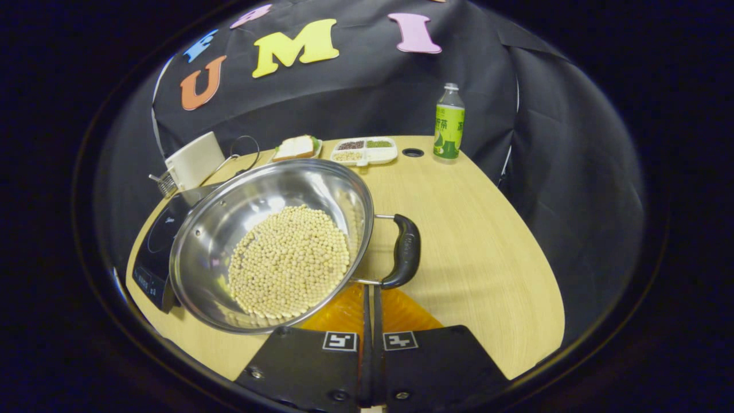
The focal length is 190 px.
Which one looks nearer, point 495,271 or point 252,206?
point 495,271

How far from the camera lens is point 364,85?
519 mm

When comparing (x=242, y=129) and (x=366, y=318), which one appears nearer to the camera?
(x=366, y=318)

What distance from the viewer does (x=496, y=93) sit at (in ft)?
1.48

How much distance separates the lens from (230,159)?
1.863 ft

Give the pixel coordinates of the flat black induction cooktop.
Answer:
(157, 240)

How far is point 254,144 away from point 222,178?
285 mm

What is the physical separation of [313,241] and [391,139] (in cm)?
43.5

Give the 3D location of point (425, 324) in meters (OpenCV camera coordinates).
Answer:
(0.032, 0.071, 0.081)

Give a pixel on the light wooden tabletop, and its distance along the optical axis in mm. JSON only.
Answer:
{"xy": [476, 229], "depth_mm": 227}

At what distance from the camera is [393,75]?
48.9 cm

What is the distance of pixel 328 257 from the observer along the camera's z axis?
0.678 ft

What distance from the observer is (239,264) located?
0.643ft

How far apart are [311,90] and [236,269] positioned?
2.239 feet

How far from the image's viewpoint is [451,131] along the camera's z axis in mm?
315

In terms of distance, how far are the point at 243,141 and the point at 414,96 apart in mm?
728

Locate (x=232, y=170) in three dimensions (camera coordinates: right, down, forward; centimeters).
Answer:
(-44.8, -15.2, 47.4)

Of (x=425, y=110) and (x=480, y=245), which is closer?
(x=480, y=245)

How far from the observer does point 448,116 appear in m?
0.30
